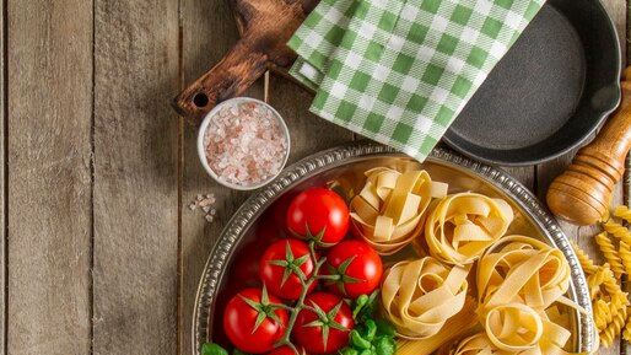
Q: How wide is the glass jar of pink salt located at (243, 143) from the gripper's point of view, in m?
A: 0.074 m
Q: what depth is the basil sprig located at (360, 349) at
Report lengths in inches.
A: 34.9 in
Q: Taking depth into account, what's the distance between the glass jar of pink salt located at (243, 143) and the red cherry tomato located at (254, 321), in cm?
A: 14.9 cm
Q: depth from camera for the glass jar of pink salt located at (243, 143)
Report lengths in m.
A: 0.933 m
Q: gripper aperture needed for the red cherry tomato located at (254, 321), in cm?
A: 5.0 cm
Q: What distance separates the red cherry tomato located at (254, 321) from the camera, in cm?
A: 88.9 cm
